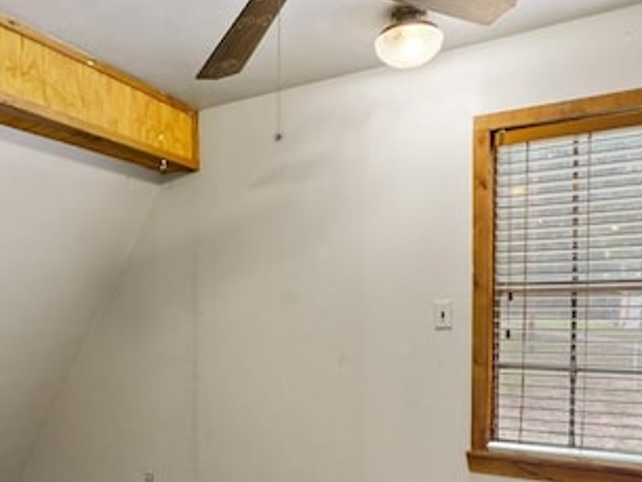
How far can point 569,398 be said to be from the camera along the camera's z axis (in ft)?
8.38

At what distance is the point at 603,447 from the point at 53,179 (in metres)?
2.59

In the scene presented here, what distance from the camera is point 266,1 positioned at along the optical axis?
159 centimetres

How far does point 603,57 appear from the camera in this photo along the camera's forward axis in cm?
257

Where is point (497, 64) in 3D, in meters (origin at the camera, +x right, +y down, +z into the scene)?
(0.69, -0.69, 2.73)

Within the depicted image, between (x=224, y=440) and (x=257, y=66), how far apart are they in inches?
73.2

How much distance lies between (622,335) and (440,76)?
1.27m

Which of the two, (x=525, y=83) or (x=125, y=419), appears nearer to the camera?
(x=525, y=83)

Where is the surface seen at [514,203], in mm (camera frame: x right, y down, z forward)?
(774, -137, 2697)

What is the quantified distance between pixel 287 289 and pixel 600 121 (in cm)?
146

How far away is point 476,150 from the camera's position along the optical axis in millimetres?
2718

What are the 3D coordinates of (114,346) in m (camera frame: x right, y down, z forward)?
(-1.25, 0.64, 3.53)

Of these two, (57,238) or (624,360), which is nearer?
(624,360)

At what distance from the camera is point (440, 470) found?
2661 mm

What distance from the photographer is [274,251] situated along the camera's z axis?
3.08 meters

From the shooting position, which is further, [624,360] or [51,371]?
[51,371]

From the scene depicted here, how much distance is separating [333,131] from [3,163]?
1.48 meters

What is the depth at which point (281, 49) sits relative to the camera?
266 centimetres

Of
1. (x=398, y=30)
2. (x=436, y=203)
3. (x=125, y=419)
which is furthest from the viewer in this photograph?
(x=125, y=419)

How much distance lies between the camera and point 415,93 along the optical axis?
9.36 feet

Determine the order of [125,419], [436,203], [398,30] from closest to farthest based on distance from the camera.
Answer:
[398,30] < [436,203] < [125,419]

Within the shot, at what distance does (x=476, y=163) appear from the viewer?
2715 millimetres

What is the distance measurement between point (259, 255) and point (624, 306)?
1587 millimetres
